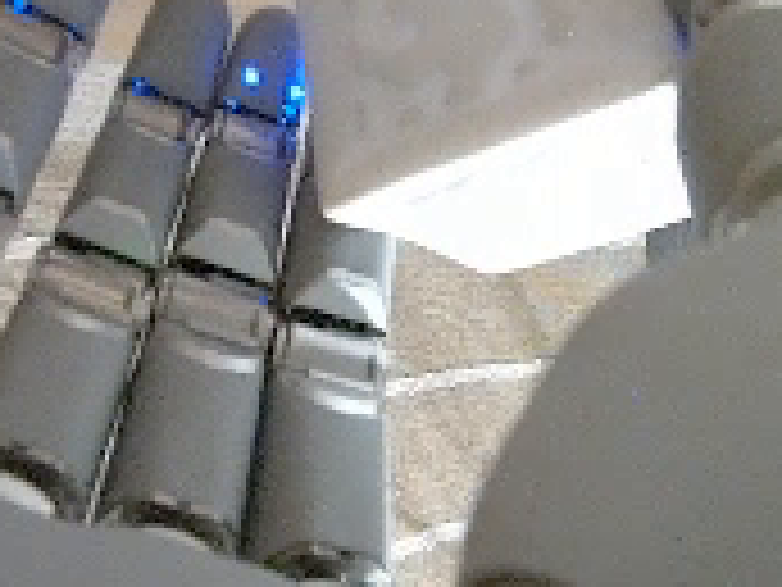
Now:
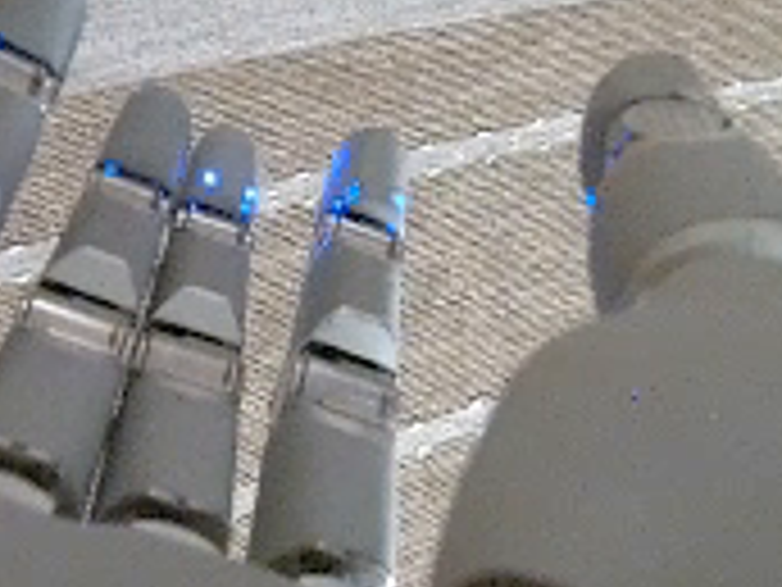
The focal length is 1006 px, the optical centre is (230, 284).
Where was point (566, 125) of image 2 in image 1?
out of view
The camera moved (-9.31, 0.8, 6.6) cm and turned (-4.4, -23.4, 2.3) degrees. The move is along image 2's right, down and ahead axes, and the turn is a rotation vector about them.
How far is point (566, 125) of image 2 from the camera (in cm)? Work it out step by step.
In image 1: out of view, so can't triangulate
Estimated depth ~ 44.6 cm
